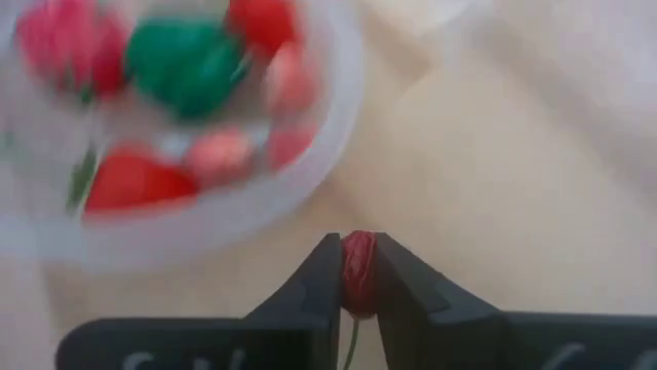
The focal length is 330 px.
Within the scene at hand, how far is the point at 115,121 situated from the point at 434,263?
0.182 metres

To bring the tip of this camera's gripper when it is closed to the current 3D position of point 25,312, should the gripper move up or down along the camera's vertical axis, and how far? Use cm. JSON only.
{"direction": "down", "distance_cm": 3.6}

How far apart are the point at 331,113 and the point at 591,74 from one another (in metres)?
0.143

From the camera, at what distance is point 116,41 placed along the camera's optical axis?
0.157m

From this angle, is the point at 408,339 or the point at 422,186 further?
the point at 422,186

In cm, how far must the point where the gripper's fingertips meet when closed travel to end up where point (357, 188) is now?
5.4

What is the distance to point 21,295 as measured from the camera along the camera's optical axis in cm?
14.8

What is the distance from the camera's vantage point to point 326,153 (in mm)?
168

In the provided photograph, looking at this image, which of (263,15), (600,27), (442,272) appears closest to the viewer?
(442,272)

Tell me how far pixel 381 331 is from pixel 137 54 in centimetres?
14.8

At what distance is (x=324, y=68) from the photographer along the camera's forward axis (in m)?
0.190

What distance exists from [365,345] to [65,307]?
0.131m

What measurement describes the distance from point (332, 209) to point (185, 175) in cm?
6.6

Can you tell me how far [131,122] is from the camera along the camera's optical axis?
0.599ft

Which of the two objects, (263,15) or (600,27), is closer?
(263,15)

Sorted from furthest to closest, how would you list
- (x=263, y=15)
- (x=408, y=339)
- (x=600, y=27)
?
(x=600, y=27) > (x=263, y=15) > (x=408, y=339)

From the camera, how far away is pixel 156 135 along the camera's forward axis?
0.178 meters

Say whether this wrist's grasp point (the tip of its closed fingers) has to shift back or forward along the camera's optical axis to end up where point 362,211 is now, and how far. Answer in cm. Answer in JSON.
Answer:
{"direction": "forward", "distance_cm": 4.6}

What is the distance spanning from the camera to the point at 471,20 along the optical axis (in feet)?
0.654

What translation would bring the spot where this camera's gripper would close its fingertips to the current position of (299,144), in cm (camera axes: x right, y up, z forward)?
(-2.2, 3.8, 4.1)

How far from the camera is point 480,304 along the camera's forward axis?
6.2 cm

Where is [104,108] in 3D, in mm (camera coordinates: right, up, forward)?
(-125, 45, 188)

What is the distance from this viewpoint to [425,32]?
0.197 metres

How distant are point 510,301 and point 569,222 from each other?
47mm

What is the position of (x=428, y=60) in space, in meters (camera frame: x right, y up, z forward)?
(0.059, 0.072, 0.189)

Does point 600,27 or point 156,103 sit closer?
point 156,103

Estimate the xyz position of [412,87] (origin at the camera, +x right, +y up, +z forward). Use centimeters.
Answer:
(4.8, 5.4, 18.2)
